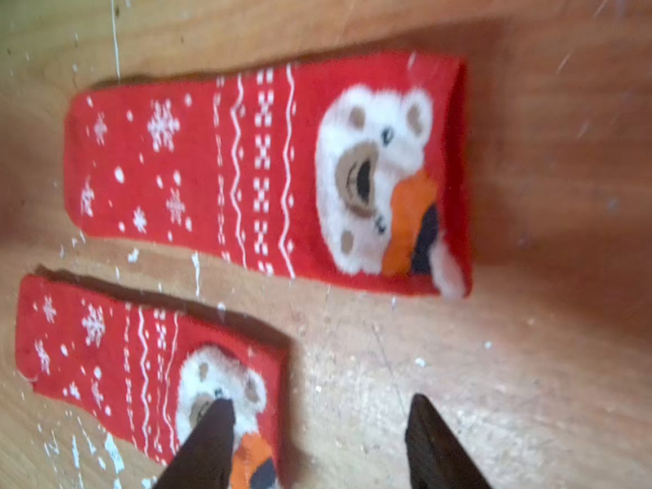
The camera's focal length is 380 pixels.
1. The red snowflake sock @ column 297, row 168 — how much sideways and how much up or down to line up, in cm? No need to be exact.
left 1, then up 3
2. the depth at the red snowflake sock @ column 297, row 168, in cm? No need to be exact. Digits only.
16
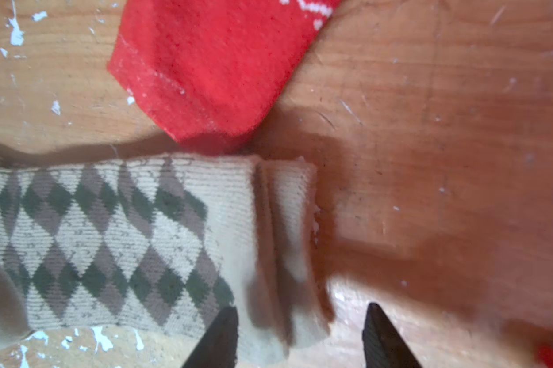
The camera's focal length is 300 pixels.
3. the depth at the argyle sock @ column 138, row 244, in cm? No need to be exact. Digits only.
14
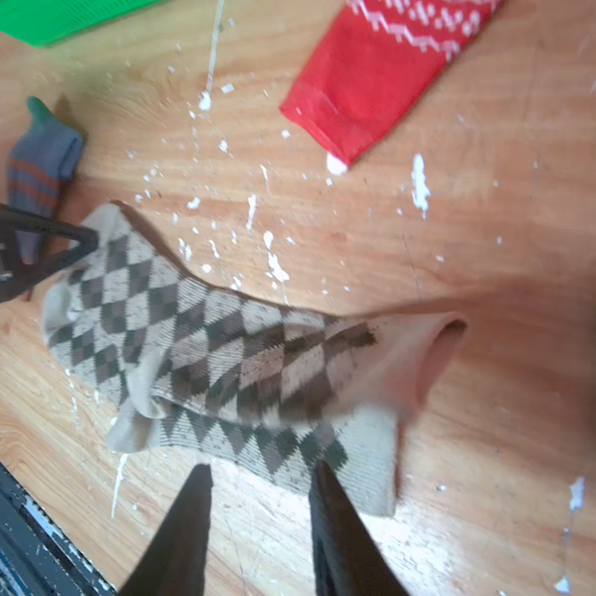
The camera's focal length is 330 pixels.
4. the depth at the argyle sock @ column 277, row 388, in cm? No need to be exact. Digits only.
19
